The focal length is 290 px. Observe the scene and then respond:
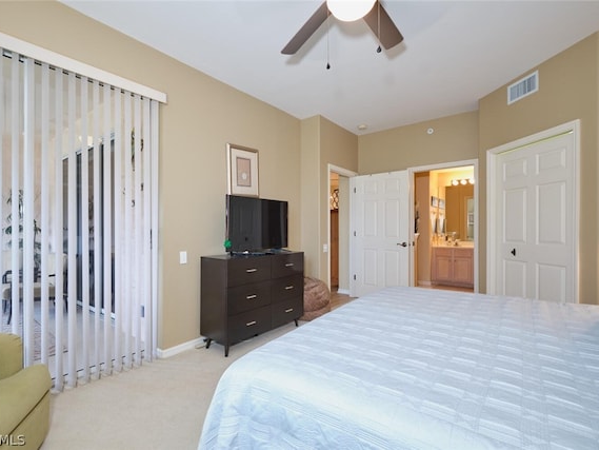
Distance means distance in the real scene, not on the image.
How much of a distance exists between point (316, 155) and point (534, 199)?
8.64ft

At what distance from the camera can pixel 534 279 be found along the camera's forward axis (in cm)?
331

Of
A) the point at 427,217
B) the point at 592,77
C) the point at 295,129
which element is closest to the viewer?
the point at 592,77

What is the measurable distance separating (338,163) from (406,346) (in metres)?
3.84

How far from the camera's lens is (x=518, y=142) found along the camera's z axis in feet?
11.1

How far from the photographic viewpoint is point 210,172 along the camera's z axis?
10.0ft

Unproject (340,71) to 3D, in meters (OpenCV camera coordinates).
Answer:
(0.43, -1.63, 3.12)

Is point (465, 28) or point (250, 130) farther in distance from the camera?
point (250, 130)

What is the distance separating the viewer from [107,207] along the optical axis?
2280 millimetres

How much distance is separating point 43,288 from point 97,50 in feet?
6.06

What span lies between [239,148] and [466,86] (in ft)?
9.13

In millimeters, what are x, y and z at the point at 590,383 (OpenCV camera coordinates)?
(947, 516, 1000)

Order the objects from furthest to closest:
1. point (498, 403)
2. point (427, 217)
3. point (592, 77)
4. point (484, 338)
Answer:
1. point (427, 217)
2. point (592, 77)
3. point (484, 338)
4. point (498, 403)

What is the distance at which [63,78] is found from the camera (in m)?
2.10

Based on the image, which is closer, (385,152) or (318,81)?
(318,81)

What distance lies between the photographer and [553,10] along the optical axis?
2.34 metres

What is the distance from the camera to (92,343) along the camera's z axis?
2.54m

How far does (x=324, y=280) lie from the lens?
14.7 ft

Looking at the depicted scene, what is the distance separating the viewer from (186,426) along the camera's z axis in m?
1.74

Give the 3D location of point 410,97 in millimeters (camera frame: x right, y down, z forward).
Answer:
(1399, -1622, 3796)

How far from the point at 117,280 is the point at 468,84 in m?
4.21

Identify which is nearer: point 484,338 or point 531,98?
point 484,338

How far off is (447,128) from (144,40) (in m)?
4.09
